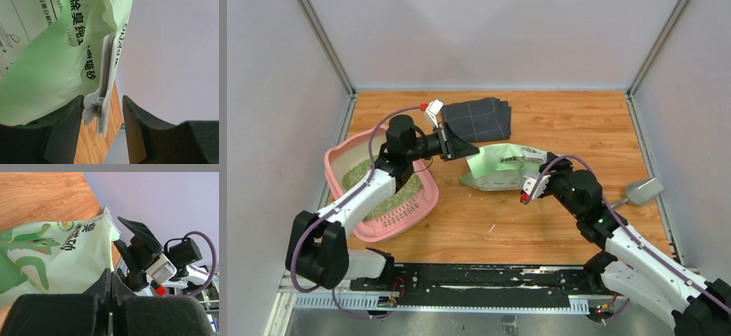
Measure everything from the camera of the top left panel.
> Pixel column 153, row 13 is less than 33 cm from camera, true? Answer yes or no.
No.
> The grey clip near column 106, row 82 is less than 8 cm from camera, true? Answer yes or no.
No.
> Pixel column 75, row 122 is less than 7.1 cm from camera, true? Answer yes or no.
No.
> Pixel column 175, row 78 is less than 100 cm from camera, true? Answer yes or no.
Yes.
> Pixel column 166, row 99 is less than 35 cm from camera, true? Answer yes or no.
No.
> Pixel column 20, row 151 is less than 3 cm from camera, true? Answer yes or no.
No.
